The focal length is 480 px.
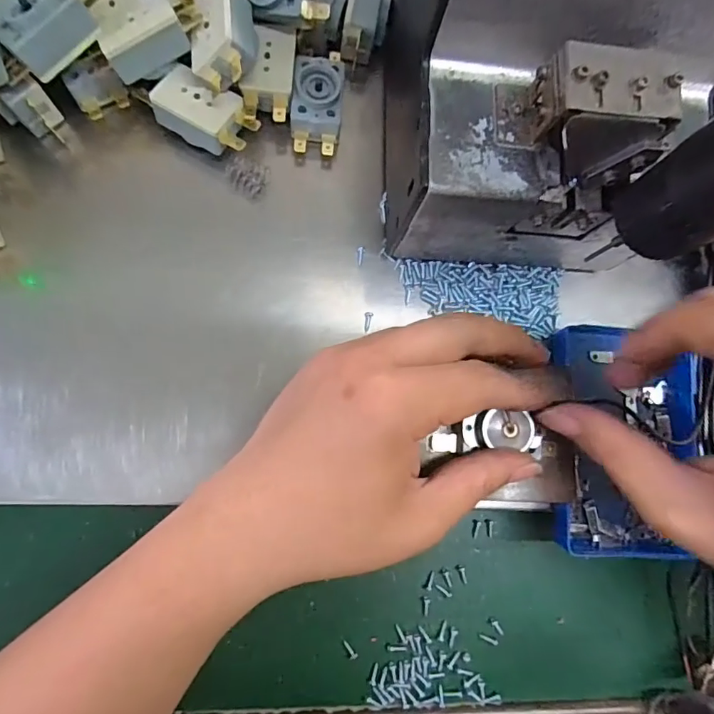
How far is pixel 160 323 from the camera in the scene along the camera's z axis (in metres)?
0.229

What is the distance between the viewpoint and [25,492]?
218 mm

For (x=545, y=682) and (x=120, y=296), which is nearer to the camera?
(x=120, y=296)

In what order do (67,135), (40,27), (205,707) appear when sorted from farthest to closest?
(67,135) → (205,707) → (40,27)

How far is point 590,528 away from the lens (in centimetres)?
24.6

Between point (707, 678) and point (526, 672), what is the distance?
9.2 cm

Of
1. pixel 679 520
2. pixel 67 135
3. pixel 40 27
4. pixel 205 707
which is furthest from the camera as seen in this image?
pixel 67 135

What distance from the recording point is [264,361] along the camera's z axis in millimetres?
239

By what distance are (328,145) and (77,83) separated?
0.410ft

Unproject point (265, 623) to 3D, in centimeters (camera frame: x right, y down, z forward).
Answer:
(-4.6, 13.3, 24.1)

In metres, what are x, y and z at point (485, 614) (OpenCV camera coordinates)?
(0.069, 0.137, 0.257)

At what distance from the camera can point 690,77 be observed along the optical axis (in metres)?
0.184

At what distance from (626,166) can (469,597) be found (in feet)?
0.716

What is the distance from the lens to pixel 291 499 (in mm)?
173

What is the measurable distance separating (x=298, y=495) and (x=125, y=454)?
10.1cm

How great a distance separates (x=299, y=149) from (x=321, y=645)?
258 millimetres

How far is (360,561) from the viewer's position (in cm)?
18.2

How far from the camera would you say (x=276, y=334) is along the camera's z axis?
0.242 metres

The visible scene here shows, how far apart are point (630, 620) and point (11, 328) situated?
1.156 ft

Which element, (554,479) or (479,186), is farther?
(554,479)

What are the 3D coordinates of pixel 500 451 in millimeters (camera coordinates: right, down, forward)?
(60, 40, 203)

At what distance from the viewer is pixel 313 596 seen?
0.249 meters

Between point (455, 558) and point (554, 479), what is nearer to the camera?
point (554, 479)
